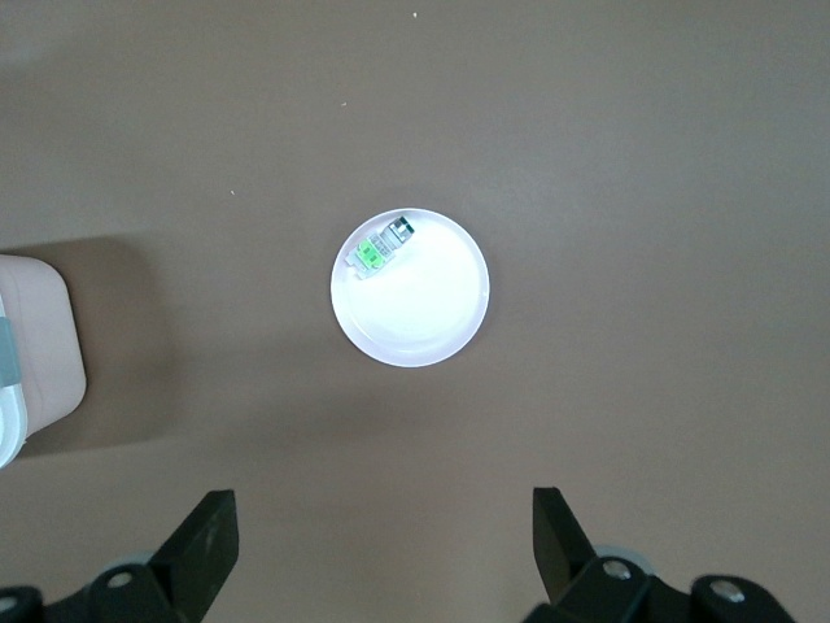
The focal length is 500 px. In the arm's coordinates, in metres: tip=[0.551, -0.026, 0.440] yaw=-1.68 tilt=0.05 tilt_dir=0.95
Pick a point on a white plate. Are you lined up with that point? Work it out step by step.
White plate: at (428, 326)
Where the gripper would land: (420, 329)
Gap right in the image ~ 0.009 m
Gap up in the image ~ 0.003 m
Image right, in the arm's axes = (cos(yaw), sin(yaw)) = (cos(-1.68), sin(-1.68)) = (-0.109, -0.994)
Image up, in the arm's axes = (-sin(yaw), cos(yaw)) = (0.994, -0.109)
Move = gap right * image right + gap up * image up = 0.009 * (-0.109, -0.994) + 0.003 * (0.994, -0.109) = (0.002, -0.009) m
Goal = tip + move = (0.551, -0.026) + (0.002, -0.009) = (0.553, -0.035) m
Distance to move = sqrt(0.002**2 + (-0.009)**2) = 0.009 m
Lined up (within 0.02 m)? 0.009 < 0.02, so yes
